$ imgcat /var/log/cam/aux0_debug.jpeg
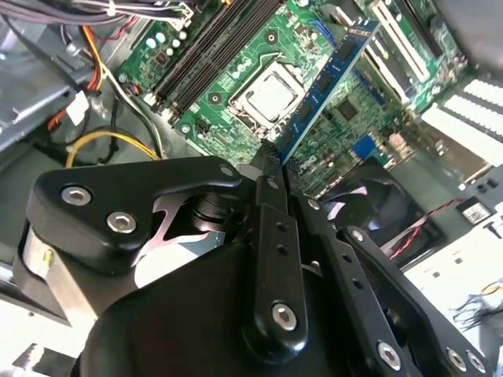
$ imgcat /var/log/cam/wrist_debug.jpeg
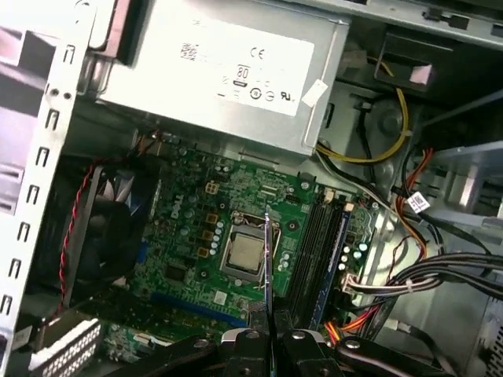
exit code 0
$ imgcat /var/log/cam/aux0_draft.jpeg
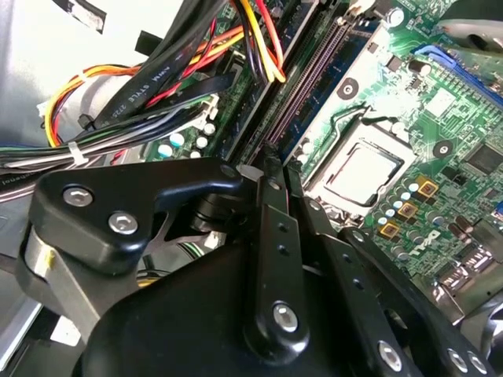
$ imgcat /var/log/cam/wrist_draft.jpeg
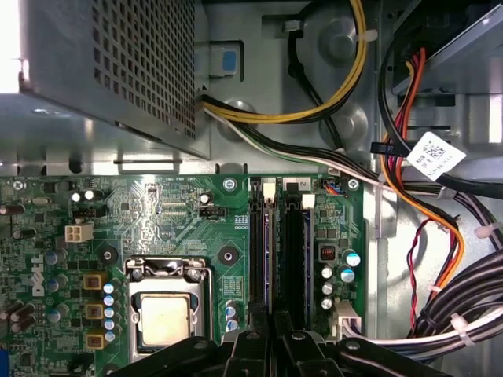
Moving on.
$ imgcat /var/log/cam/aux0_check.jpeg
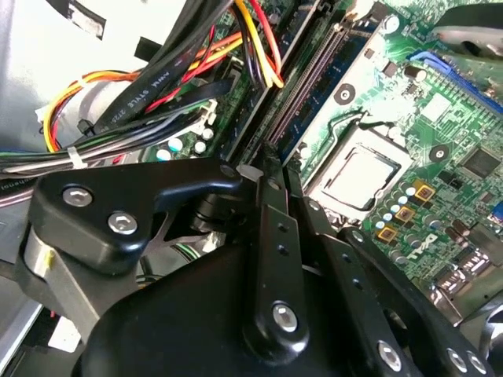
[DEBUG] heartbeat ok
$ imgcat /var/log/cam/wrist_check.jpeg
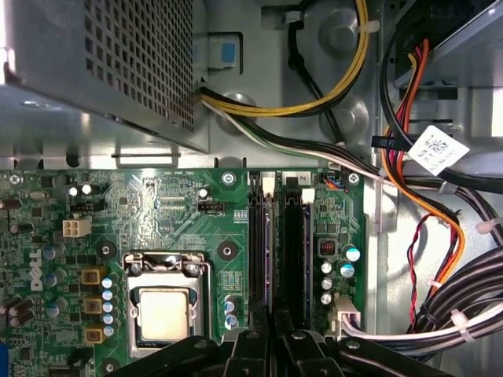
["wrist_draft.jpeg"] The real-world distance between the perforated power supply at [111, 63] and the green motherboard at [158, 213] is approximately 5.0 inches.
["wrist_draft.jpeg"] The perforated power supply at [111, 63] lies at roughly 2.8 inches from the camera.
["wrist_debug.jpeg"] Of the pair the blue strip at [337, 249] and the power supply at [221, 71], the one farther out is the blue strip.
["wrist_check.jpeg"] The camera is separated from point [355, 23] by 7.3 inches.
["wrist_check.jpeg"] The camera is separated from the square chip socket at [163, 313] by 7.3 inches.
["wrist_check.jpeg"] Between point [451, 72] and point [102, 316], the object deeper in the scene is point [102, 316].
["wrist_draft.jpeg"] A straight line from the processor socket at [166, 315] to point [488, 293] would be 6.3 inches long.
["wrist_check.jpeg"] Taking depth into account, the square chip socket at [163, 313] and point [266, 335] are 3.7 inches apart.
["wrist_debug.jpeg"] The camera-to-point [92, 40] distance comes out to 6.8 inches.
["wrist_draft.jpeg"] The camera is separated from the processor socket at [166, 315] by 7.3 inches.
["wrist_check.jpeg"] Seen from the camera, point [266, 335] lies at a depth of 4.4 inches.
